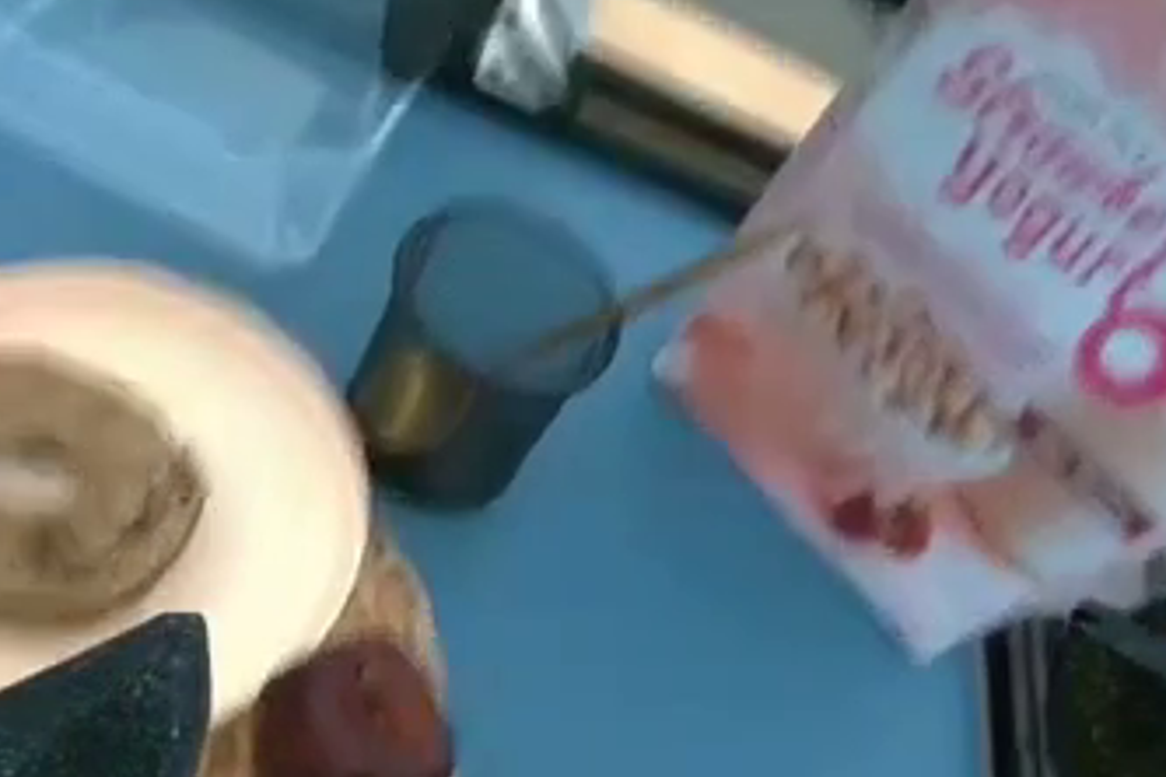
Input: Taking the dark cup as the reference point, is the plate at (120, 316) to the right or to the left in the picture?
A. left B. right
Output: A. left
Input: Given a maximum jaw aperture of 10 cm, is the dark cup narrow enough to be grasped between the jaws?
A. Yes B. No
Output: A. Yes
